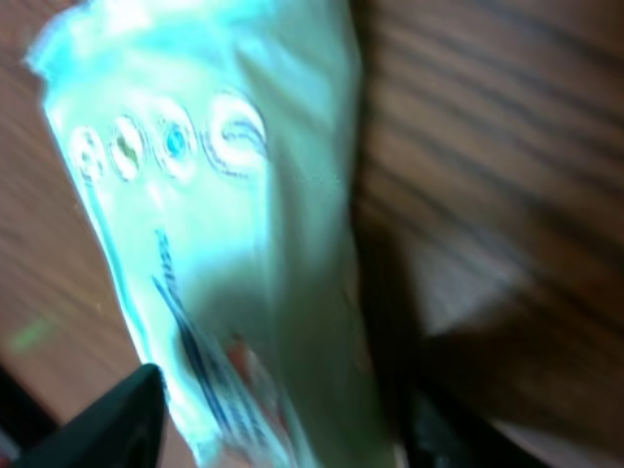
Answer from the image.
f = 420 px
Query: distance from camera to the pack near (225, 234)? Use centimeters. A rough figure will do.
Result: 7 cm.
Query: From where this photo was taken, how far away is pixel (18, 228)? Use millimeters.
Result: About 175 mm.
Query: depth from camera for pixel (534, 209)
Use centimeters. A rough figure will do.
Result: Pixel (534, 209) sits about 7 cm away.
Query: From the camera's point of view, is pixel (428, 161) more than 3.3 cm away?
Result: Yes
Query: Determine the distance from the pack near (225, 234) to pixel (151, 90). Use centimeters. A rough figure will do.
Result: Straight line: 3 cm.
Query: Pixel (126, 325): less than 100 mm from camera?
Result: No
